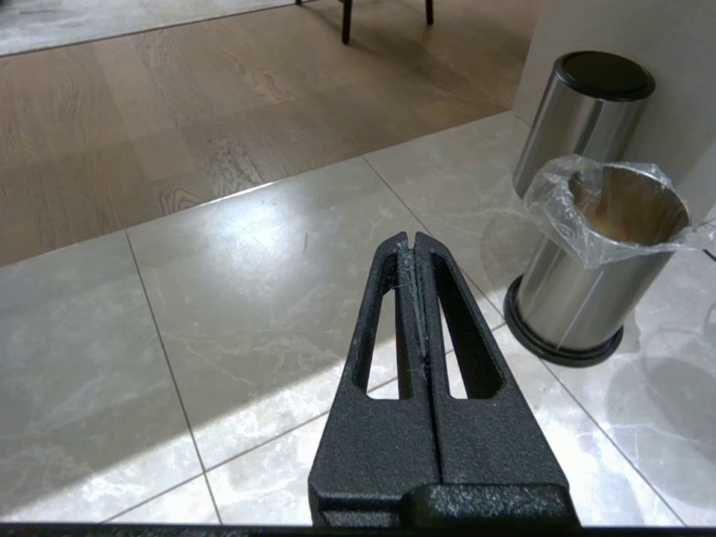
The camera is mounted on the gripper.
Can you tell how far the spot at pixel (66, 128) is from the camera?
134.7 centimeters
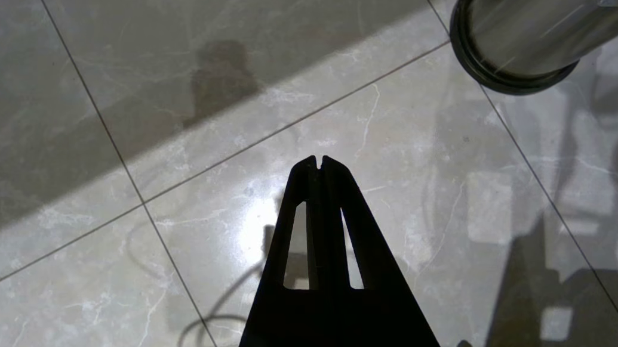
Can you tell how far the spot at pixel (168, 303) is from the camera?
59.1 centimeters
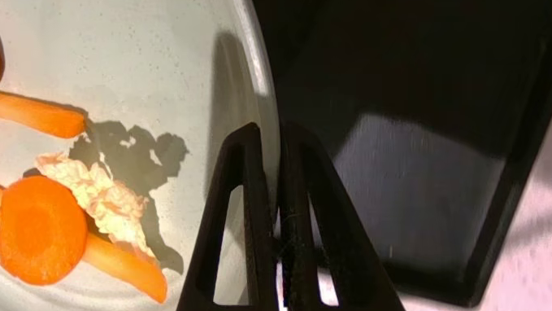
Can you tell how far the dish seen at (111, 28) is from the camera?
16.4 centimeters
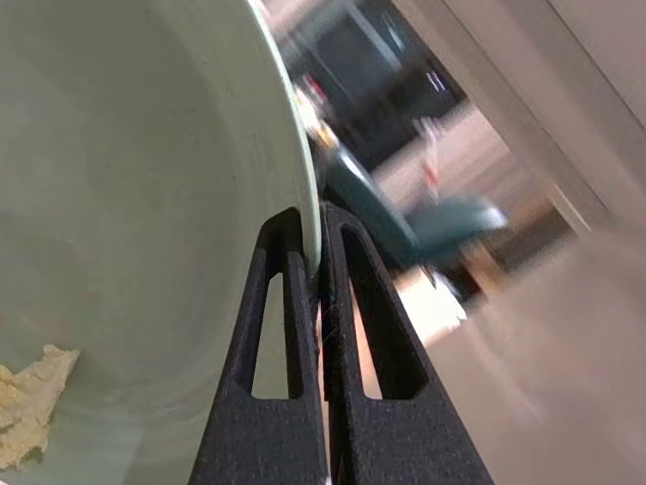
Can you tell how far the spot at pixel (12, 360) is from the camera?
19.4 centimeters
